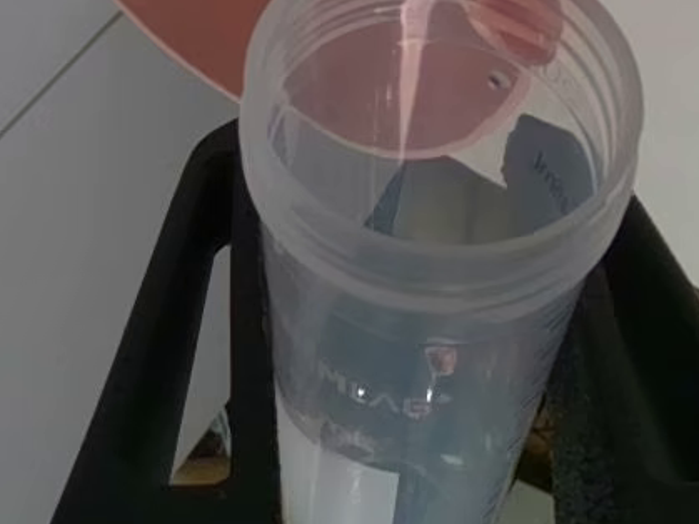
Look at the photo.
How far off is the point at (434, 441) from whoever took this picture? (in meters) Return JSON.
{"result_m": 0.112}
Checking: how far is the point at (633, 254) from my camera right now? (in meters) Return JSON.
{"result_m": 0.105}
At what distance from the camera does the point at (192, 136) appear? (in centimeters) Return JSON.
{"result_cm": 55.8}
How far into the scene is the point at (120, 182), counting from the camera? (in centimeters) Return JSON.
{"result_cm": 51.9}
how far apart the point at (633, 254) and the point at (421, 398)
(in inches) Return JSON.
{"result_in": 1.0}
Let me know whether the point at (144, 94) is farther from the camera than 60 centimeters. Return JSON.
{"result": false}
